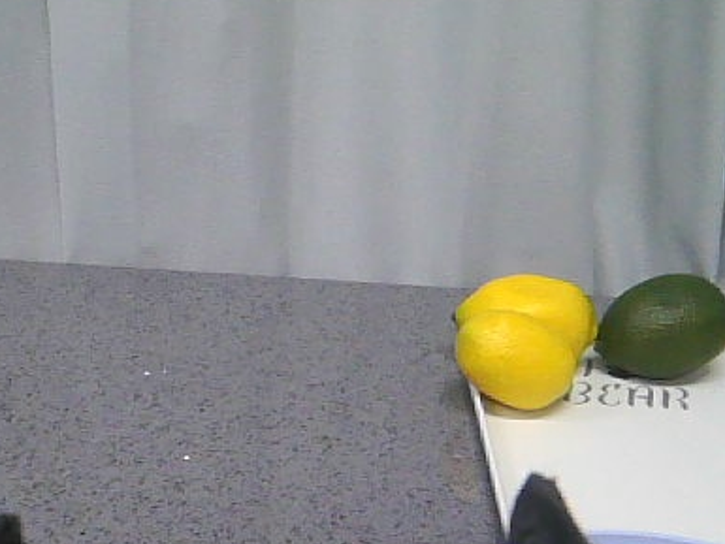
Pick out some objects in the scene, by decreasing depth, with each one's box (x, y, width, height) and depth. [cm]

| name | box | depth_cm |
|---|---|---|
| yellow lemon | [454, 273, 143, 85] | 58.9 |
| yellow lemon | [456, 311, 122, 99] | 54.4 |

